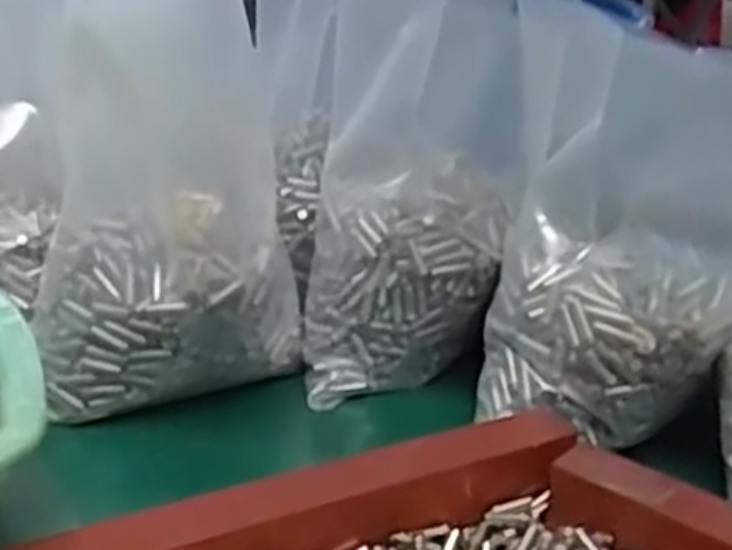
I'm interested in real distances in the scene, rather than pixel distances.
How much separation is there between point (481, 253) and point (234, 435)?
161mm

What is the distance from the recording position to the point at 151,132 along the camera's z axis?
54.1 centimetres

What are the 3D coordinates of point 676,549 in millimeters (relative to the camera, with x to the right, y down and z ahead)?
(121, 107, 387)

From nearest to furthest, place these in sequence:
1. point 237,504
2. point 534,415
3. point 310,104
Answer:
point 237,504, point 534,415, point 310,104

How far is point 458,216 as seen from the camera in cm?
53.5

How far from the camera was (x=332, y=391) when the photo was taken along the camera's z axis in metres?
0.539

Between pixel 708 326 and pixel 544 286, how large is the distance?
7.7 centimetres

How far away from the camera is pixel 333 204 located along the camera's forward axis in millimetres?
545

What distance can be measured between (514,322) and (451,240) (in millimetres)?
60

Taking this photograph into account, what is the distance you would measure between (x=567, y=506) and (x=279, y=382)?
7.50 inches

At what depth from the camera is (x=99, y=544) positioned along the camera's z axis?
354mm

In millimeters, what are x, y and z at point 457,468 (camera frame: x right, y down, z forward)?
(38, 81, 418)

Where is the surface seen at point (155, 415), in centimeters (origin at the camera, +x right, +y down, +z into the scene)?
(-10.8, 7.2, 52.0)

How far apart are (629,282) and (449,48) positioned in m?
0.139

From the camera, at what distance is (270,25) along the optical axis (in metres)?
0.616

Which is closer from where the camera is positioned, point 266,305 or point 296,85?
point 266,305

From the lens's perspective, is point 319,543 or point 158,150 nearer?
point 319,543

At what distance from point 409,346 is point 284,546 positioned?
176 millimetres

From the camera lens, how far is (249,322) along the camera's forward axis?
512 mm

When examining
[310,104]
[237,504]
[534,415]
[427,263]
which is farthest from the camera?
[310,104]

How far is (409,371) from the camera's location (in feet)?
1.796

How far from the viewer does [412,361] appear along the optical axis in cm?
54.3

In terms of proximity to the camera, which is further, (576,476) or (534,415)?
(534,415)
